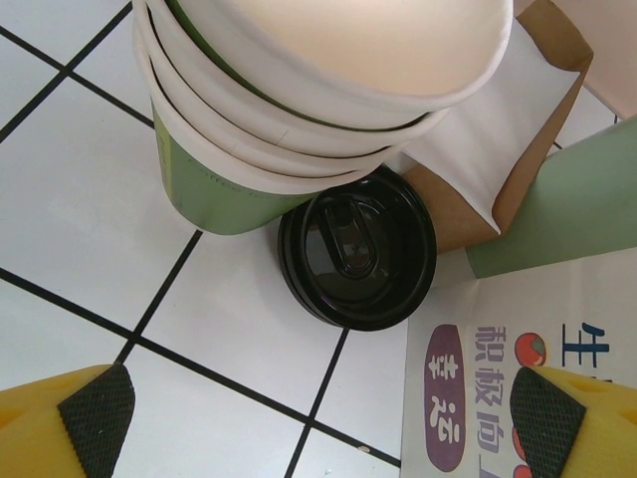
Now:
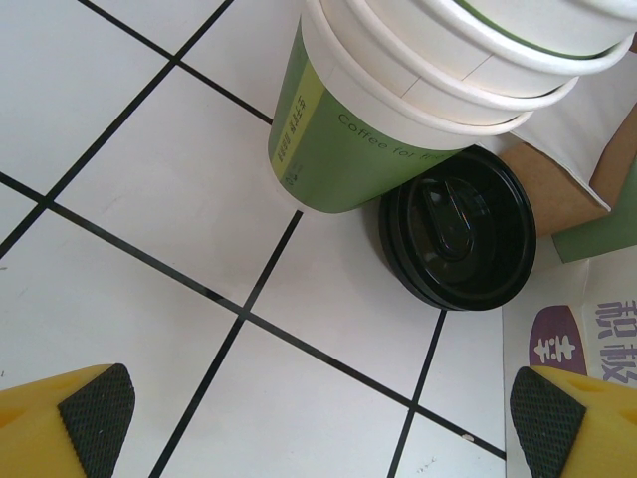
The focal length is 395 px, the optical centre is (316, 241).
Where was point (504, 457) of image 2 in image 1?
[399, 465]
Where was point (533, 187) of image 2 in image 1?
[436, 206]
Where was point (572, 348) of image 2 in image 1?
[456, 367]
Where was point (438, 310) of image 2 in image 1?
[340, 328]
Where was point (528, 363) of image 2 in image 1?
[423, 379]
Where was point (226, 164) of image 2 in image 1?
[120, 183]
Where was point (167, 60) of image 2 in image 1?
[58, 71]
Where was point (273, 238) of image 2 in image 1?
[169, 259]
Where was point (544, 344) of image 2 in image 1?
[436, 361]
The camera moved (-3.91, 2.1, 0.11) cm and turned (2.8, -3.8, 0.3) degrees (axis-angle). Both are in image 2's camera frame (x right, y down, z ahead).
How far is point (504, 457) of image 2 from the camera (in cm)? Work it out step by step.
Same point in image 1: (399, 465)
Lens distortion: small
Without the rotation = (399, 465) rotated by (-2.8, 3.8, -0.3) degrees = (431, 495)
Disparity in x = 431 − 504 = -73 px
Pixels from centre = 431 − 316 = 115 px
Depth = (focal length × move right − pixels from centre × move ahead) / disparity = (395 × (-3.91) − 115 × 0.11) / (-73) = (-1544.45 − 12.65) / (-73) = -1557.1 / (-73) = 21.3 cm
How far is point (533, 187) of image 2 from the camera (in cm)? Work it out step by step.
Same point in image 1: (436, 206)
Lens distortion: small
Without the rotation = (436, 206) rotated by (-2.8, 3.8, -0.3) degrees = (465, 224)
Disparity in x = 465 − 533 = -68 px
Pixels from centre = 465 − 316 = 149 px
Depth = (focal length × move right − pixels from centre × move ahead) / disparity = (395 × (-3.91) − 149 × 0.11) / (-68) = (-1544.45 − 16.39) / (-68) = -1560.84 / (-68) = 23.0 cm
